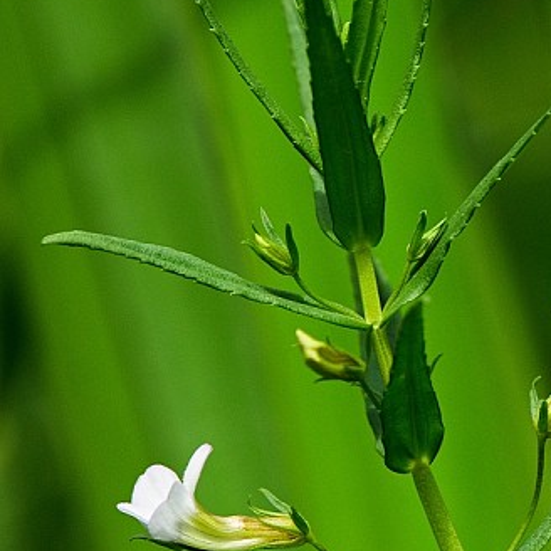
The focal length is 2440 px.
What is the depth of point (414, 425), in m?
0.151
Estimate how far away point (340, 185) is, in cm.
15.0
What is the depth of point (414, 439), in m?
0.152
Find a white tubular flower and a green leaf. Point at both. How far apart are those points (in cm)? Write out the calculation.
White tubular flower: pixel (197, 523), depth ≈ 16.1 cm
Green leaf: pixel (204, 274), depth ≈ 15.1 cm
Offset across the image ≈ 1.6 cm
Depth offset = 16.1 - 15.1 = 1.0 cm
Straight-line distance = sqrt(offset across the image^2 + depth offset^2) = sqrt(1.6^2 + 1.0^2) = 1.9 cm
